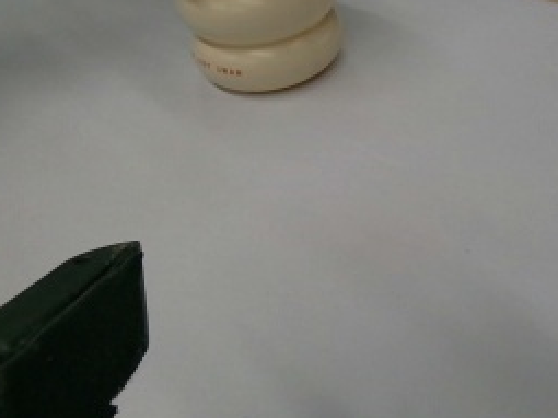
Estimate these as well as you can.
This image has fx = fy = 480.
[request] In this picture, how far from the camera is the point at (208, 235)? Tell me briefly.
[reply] In camera coordinates, the point at (208, 235) has a depth of 237 millimeters.
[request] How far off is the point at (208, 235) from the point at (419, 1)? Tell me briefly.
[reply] The Euclidean distance from the point at (419, 1) to the point at (208, 235) measures 270 millimeters.
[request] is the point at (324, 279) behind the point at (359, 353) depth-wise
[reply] Yep
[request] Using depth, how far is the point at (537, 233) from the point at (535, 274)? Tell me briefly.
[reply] Straight-line distance, the point at (537, 233) to the point at (535, 274): 23 millimeters.
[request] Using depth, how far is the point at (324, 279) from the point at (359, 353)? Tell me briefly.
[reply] The distance of the point at (324, 279) from the point at (359, 353) is about 39 millimeters.
